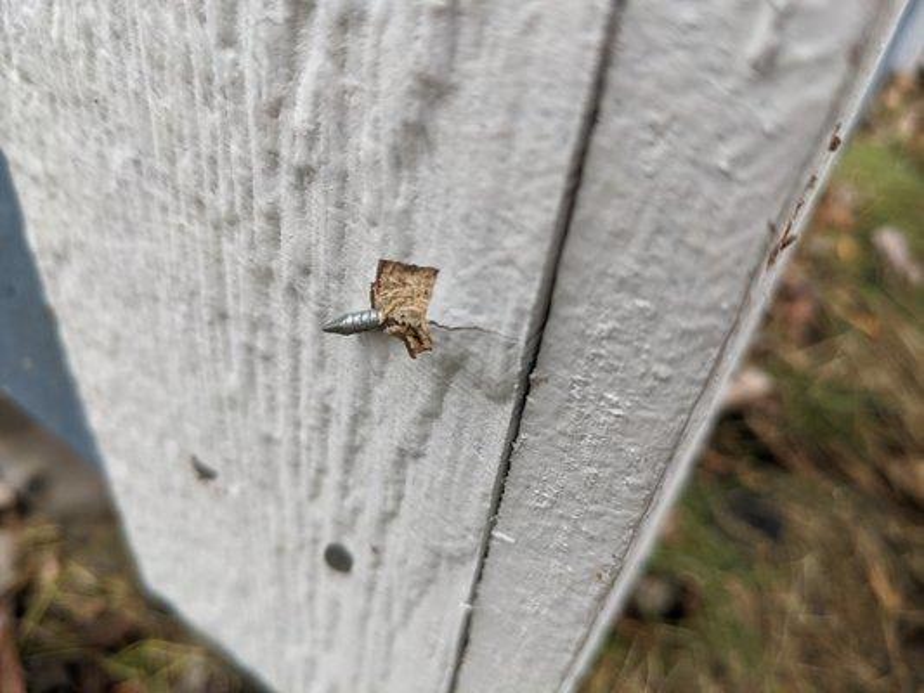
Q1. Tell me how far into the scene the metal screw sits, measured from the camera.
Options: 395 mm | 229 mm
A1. 229 mm

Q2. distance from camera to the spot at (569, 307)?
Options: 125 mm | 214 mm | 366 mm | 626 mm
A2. 214 mm

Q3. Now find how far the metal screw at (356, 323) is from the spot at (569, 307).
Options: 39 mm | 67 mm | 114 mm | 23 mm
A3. 39 mm

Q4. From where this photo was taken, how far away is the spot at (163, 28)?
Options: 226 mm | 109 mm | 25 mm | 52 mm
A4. 226 mm

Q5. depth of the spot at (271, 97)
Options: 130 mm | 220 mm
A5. 220 mm

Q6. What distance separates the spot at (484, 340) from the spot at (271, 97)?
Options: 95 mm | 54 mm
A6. 54 mm

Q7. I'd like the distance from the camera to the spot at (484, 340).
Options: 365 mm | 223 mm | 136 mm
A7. 223 mm

